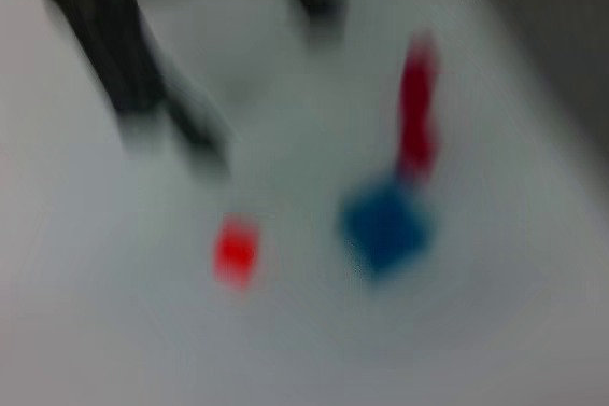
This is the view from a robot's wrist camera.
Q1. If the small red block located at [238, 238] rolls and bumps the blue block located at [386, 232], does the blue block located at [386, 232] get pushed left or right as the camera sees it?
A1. right

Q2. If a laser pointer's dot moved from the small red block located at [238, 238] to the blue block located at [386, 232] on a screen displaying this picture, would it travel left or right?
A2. right

